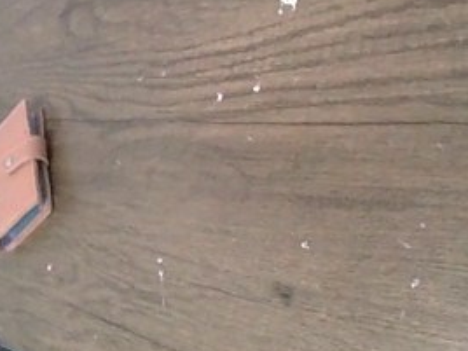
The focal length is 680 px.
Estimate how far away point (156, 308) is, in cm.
42.3
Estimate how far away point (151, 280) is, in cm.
43.3
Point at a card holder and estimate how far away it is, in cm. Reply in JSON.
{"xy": [20, 201], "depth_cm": 54.0}
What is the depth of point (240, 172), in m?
0.399
